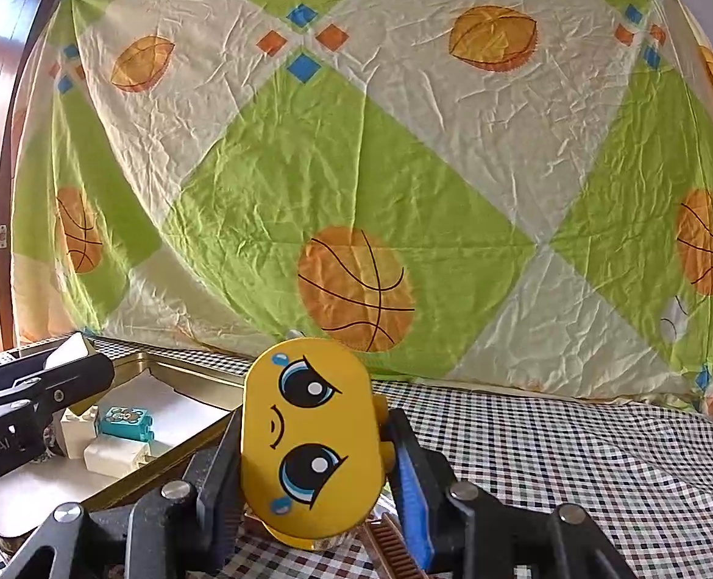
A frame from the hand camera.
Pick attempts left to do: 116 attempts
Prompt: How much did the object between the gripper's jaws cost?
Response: The photo can't show that.

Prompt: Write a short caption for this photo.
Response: A gripper holds a yellow toy with a sad cartoon face in front of a sheet patterned with sports balls.

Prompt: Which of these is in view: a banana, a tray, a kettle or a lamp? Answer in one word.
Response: Tray

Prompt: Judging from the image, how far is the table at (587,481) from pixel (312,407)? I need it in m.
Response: Straight line: 0.324 meters.

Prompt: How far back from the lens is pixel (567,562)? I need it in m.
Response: Maybe 0.049 meters.

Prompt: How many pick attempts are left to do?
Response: 116 attempts

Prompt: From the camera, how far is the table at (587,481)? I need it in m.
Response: It's 0.270 meters away.

